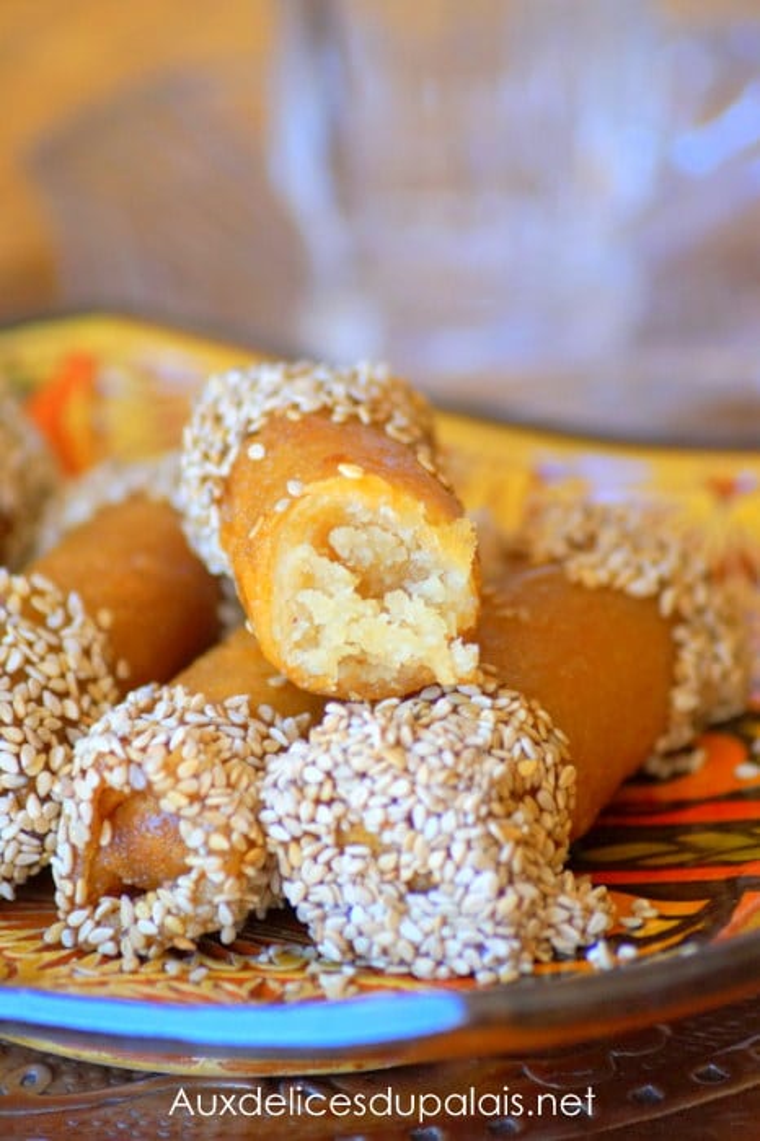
[request] Can you tell how far the small sesame-covered pastry piece near (431,835) is from the camera?
[reply] 18.1 cm
[request] Compared with the spot at (343,874), is the spot at (565,574) closer to the camera? (Y/N)
[reply] N
[request] Estimate how far the spot at (343,874) lies from the small sesame-covered pastry piece near (431,835) in the physical scene.
[reply] 0.9 cm
[request] the spot at (441,843) further than 30 cm from cam
(Y/N)
[reply] N
[request] Estimate depth: the spot at (687,845).
[reply] 20.5 cm
